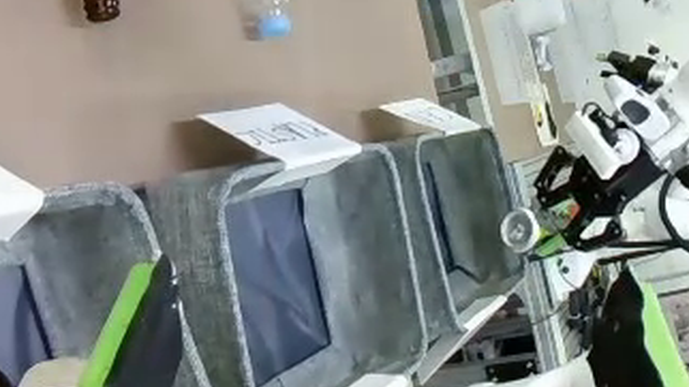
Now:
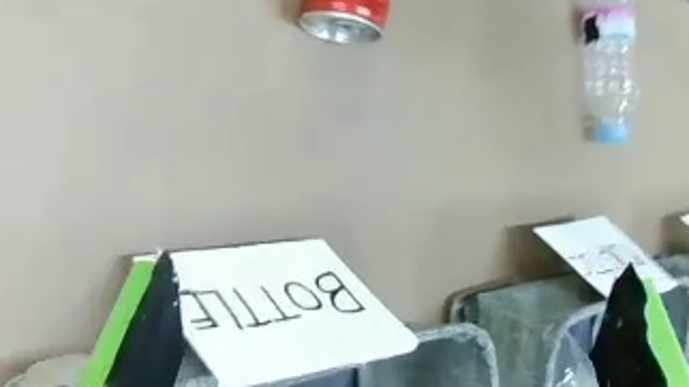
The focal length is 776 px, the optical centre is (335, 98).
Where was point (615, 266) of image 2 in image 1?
[289, 137]
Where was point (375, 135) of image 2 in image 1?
[0, 35]
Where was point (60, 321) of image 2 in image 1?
out of view
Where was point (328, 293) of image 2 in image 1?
out of view
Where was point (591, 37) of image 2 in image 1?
out of view
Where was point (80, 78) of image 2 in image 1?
out of view
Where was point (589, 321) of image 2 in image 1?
[297, 215]
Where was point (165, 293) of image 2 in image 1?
on the gripper
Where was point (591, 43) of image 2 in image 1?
out of view
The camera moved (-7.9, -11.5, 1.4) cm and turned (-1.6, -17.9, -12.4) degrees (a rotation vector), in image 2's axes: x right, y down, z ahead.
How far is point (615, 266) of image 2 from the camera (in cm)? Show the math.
Match in image 1: (289, 137)
Lens distortion: too large to triangulate
Estimated depth ~ 62.3 cm
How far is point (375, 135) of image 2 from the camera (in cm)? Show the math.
Match in image 1: (0, 35)
Lens distortion: too large to triangulate
Estimated depth ~ 53.2 cm
